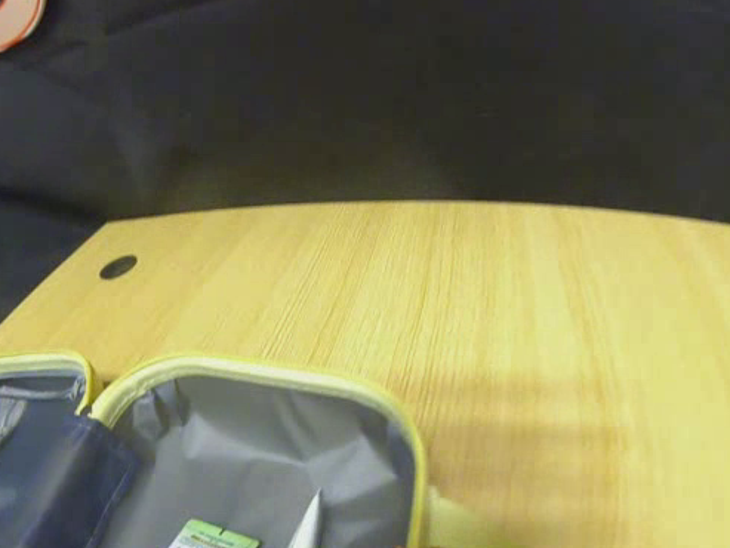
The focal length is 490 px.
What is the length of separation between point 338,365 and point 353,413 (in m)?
0.11

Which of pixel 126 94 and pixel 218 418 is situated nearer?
pixel 218 418

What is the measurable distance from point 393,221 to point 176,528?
416mm

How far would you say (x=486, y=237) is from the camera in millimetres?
492

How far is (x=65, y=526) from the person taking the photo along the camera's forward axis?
0.20 metres

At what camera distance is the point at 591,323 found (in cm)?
37.2

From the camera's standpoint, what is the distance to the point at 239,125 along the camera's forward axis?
0.49 meters

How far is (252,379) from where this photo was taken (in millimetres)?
280

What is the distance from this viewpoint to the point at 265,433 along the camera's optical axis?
0.29 meters

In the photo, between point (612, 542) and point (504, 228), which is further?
point (504, 228)

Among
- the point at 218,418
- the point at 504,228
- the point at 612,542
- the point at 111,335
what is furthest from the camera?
the point at 504,228

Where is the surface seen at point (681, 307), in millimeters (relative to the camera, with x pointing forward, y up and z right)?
(375, -17, 303)

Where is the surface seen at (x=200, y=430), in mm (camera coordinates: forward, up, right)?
(304, -124, -115)

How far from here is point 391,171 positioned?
51.4cm

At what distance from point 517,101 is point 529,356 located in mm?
262

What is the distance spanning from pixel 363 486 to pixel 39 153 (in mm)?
633

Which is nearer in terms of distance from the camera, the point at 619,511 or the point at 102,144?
the point at 619,511

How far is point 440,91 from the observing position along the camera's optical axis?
41.8 cm

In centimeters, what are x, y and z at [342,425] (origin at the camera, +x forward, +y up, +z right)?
(26.4, -10.0, -1.1)

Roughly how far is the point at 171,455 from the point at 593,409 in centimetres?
30.5

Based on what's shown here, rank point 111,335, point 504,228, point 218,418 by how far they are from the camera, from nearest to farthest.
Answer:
point 218,418 < point 111,335 < point 504,228

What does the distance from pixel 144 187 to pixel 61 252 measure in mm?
253

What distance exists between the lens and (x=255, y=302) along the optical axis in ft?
1.47
